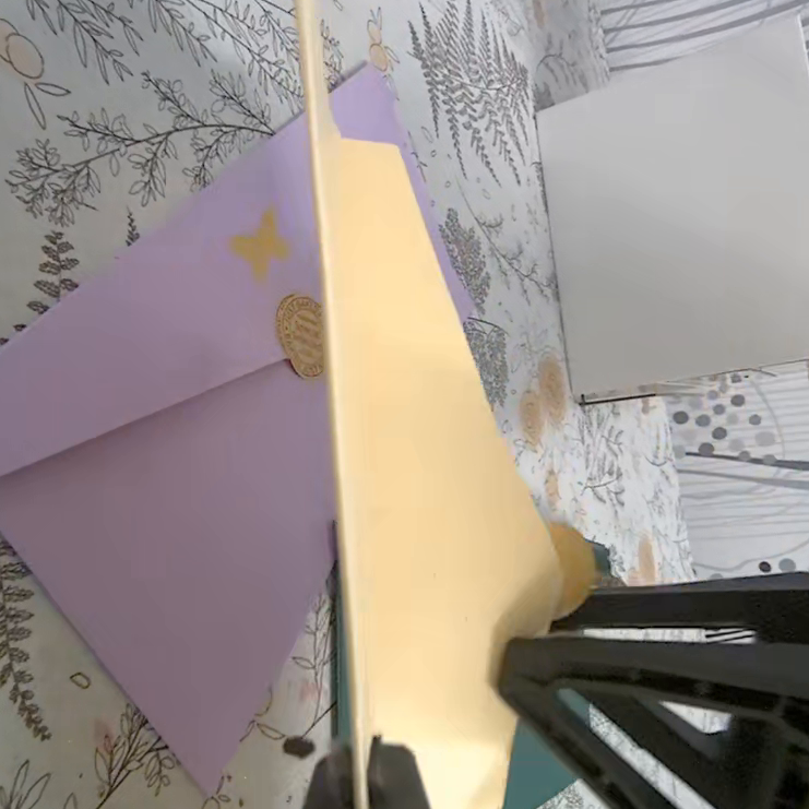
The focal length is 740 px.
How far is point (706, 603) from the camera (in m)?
0.196
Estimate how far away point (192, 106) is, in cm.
21.0
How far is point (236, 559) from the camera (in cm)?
19.9
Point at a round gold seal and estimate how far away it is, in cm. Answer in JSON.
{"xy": [300, 320], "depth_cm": 23.7}
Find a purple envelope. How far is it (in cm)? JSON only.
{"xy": [133, 438], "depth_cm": 17.7}
